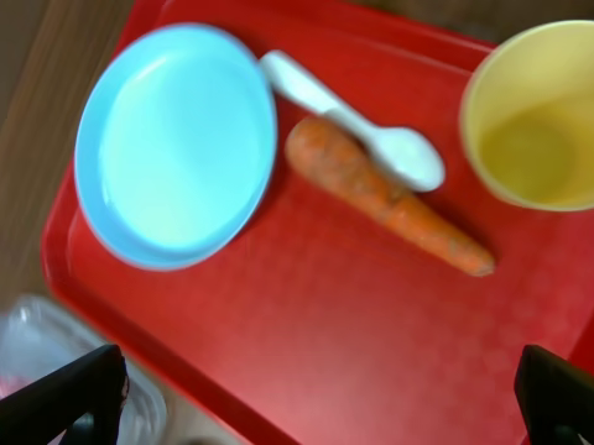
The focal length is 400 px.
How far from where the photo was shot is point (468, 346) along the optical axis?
9.28 inches

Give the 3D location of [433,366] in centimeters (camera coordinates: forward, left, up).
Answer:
(24.3, -8.5, -9.0)

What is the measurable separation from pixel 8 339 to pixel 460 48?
1.335 feet

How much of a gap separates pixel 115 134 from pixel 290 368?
24.1 cm

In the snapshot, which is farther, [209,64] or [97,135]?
[97,135]

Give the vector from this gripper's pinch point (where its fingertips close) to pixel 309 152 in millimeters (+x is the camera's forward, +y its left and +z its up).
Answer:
(149, -2, 76)

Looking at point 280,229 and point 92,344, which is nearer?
point 280,229

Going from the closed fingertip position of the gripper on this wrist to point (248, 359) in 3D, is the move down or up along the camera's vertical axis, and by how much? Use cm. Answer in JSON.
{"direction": "down", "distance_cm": 6.5}

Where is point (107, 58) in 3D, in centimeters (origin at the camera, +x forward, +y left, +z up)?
(37.3, 17.0, 14.8)

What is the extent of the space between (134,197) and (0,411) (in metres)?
0.289

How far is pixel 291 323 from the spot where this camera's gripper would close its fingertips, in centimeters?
19.1

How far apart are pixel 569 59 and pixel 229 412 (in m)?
0.295

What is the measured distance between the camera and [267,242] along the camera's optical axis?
293 mm

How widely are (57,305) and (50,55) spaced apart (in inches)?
9.47

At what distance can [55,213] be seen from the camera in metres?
0.361

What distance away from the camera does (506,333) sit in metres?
0.228

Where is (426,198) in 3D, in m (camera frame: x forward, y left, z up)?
(0.250, -0.082, 0.015)

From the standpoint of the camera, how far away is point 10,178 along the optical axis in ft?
1.355

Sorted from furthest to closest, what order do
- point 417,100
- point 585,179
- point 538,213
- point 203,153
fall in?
1. point 203,153
2. point 417,100
3. point 538,213
4. point 585,179

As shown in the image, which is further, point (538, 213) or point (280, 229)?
point (280, 229)

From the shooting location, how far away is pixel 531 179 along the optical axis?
0.730ft

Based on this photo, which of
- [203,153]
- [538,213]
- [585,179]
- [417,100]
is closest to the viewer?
[585,179]

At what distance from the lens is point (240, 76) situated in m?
0.304

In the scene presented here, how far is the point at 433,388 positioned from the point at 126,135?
0.305 meters

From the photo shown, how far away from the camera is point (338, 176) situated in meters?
0.239

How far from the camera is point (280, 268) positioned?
0.947 ft

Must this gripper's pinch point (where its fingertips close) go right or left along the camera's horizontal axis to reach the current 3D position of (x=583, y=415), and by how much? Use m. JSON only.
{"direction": "right", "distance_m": 0.046}
